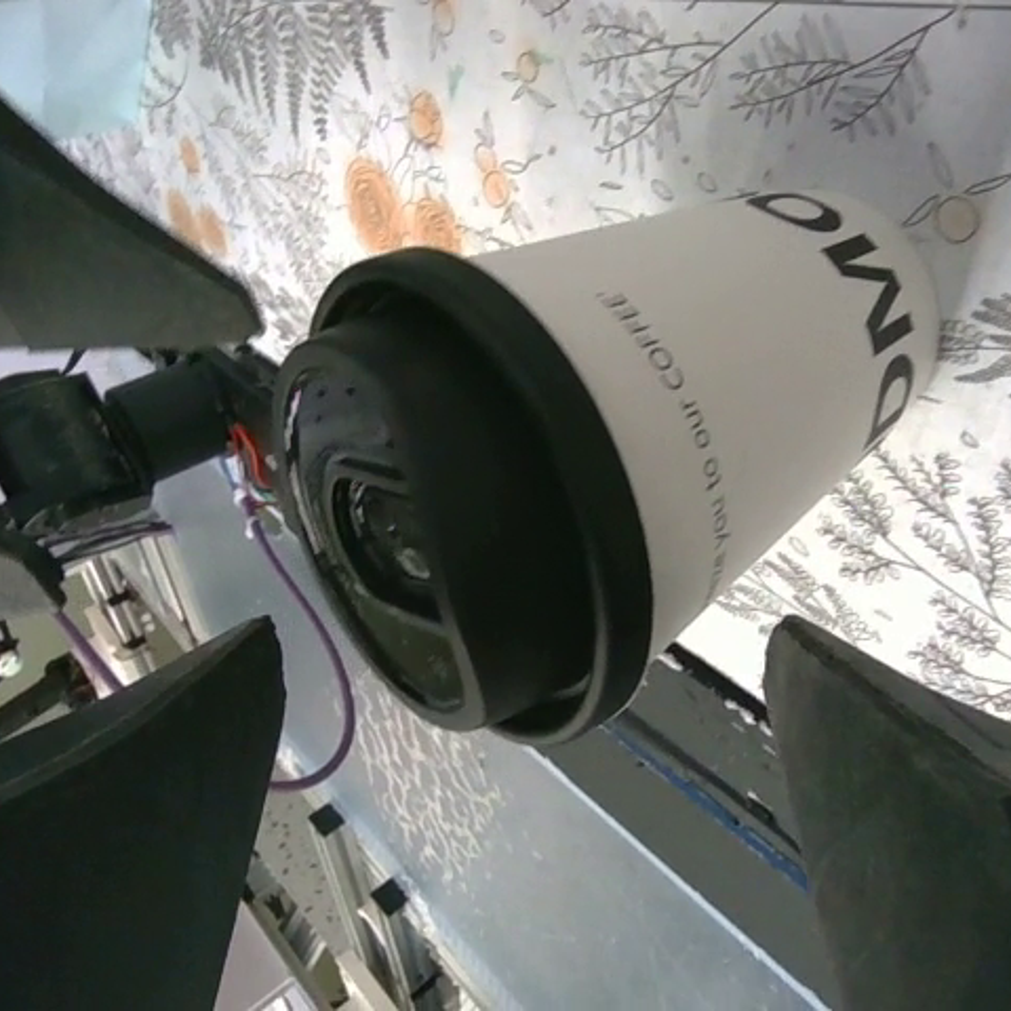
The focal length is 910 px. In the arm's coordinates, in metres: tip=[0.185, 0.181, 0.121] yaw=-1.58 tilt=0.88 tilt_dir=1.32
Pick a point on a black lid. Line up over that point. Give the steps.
Black lid: at (462, 493)
Spot straight below the gripper: (524, 628)
Offset right in the picture ≈ -0.003 m
Offset up in the picture ≈ 0.029 m
Picture right, in the arm's axes = (cos(yaw), sin(yaw)) = (cos(-1.58), sin(-1.58)) = (-0.009, -1.000)
Picture up, in the arm's axes = (-sin(yaw), cos(yaw)) = (1.000, -0.009)
Move = offset right × picture right + offset up × picture up = -0.003 × (-0.009, -1.000) + 0.029 × (1.000, -0.009) = (0.029, 0.003) m
New position = tip + move = (0.185, 0.181) + (0.029, 0.003) = (0.214, 0.184) m
Length of the move = √(0.029² + 0.003²) = 0.029 m
Already lined up (within 0.02 m)? 0.029 ≥ 0.02, so no
